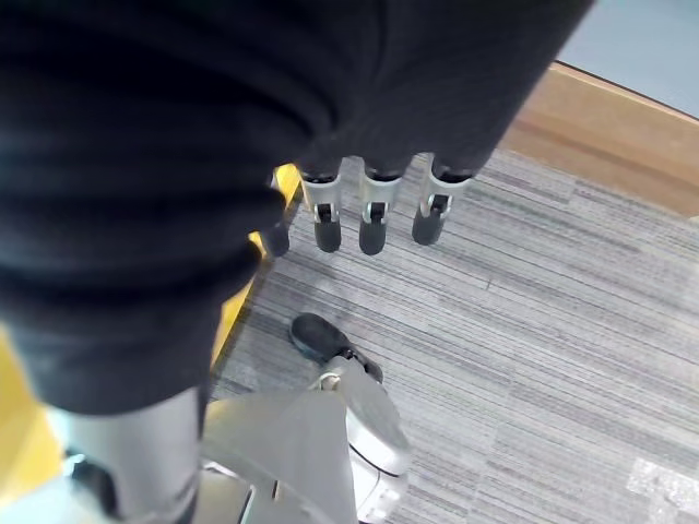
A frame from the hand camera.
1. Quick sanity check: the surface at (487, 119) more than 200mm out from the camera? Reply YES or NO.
NO
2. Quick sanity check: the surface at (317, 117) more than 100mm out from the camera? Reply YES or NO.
NO
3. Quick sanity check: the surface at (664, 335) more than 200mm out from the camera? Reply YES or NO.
YES
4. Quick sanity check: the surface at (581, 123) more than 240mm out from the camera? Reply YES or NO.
YES
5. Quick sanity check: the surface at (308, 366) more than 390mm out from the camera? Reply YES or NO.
YES
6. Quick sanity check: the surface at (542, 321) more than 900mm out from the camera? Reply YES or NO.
NO
